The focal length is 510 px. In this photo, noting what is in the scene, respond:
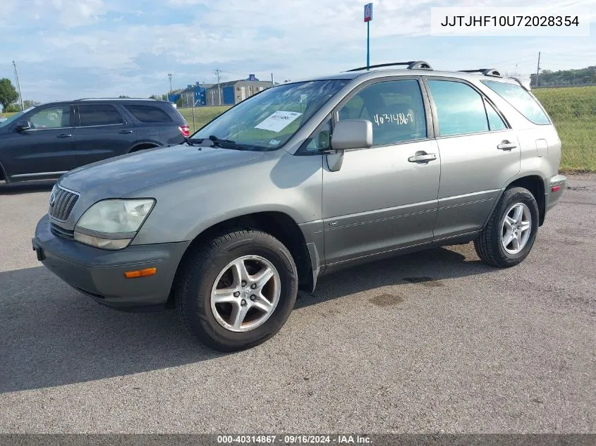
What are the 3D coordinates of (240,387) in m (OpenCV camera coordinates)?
(-0.33, 0.93, 2.87)

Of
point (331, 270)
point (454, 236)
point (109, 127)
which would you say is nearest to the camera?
point (331, 270)

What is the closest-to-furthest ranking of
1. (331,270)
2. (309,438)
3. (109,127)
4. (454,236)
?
(309,438), (331,270), (454,236), (109,127)

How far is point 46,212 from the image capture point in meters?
7.73

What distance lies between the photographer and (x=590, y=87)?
51000mm

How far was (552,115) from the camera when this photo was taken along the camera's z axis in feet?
103

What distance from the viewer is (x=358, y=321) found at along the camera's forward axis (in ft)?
12.1

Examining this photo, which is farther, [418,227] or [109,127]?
[109,127]

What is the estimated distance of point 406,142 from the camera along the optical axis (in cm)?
395

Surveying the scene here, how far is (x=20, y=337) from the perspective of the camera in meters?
3.51

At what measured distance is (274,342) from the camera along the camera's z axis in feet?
11.2

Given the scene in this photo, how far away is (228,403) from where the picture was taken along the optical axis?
271 cm

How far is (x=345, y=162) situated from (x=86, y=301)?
237 centimetres

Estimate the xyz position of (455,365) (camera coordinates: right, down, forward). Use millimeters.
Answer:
(947, 854, 3047)

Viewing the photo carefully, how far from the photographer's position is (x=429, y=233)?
13.8 ft

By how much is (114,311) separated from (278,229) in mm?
1478

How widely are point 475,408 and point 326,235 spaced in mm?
1468

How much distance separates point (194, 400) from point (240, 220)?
3.85ft

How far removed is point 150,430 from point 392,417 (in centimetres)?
120

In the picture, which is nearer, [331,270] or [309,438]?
[309,438]

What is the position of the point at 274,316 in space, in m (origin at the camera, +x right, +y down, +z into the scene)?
(-0.16, 0.62, 3.37)

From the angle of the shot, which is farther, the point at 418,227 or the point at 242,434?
the point at 418,227

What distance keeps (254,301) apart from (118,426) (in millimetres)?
1117
